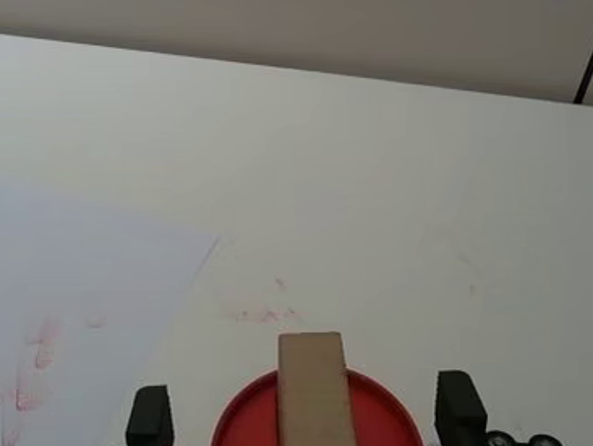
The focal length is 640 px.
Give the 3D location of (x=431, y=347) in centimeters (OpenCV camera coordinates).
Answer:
(5.4, 5.0, 25.4)

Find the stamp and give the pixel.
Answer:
(316, 425)

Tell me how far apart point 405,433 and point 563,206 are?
0.524ft

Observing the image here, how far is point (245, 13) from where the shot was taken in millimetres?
393

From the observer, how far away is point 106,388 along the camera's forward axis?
0.234 m

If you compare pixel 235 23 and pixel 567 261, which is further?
pixel 235 23

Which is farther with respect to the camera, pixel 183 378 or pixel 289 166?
pixel 289 166

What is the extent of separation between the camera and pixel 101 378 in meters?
0.237

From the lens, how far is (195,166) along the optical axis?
0.318 meters

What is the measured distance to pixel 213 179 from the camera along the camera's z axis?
1.027ft

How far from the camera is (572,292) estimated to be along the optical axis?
27.7cm

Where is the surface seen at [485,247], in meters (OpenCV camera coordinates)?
(0.086, 0.011, 0.292)

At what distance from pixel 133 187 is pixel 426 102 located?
6.77 inches

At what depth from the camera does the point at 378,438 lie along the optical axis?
0.208 metres

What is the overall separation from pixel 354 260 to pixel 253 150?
0.085m

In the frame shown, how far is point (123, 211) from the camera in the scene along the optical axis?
0.295 m

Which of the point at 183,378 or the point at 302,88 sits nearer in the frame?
the point at 183,378

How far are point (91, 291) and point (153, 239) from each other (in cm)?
3.7
